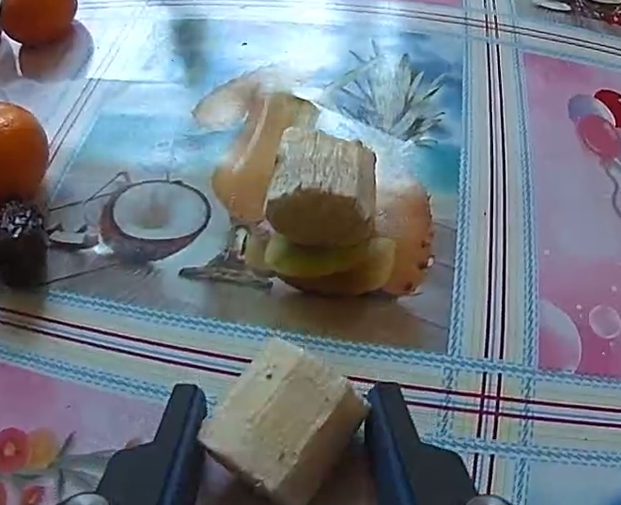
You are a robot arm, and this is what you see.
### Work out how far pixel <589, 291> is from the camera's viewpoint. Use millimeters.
139 mm, roughly.

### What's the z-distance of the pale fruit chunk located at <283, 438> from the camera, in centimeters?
About 9.9 cm from the camera.

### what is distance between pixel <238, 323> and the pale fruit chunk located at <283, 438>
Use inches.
1.8 in or so.

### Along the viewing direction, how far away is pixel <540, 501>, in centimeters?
I'd estimate 11.1 cm.

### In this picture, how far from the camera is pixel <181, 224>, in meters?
Around 0.158 m.

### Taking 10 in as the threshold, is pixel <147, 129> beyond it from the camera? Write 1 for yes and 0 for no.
0

